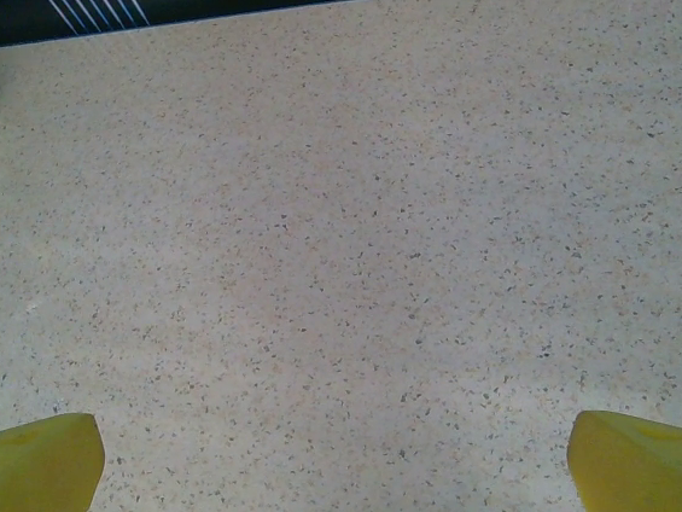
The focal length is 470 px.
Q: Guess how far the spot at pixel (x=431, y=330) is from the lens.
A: Roughly 30.2 cm.
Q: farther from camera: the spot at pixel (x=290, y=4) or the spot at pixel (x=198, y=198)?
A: The spot at pixel (x=290, y=4), it's more distant.
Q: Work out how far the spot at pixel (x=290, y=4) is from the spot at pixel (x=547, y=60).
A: Close to 28.5 cm.
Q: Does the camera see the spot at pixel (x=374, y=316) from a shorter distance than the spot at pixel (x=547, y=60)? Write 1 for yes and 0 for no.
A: 1
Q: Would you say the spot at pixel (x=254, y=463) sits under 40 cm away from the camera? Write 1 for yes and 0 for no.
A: 1
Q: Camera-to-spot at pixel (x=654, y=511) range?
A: Roughly 7.2 cm from the viewpoint.
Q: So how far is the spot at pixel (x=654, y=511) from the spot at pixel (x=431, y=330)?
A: It's about 23.1 cm.
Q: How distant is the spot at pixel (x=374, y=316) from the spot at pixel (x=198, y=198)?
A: That's roughly 18.9 cm.
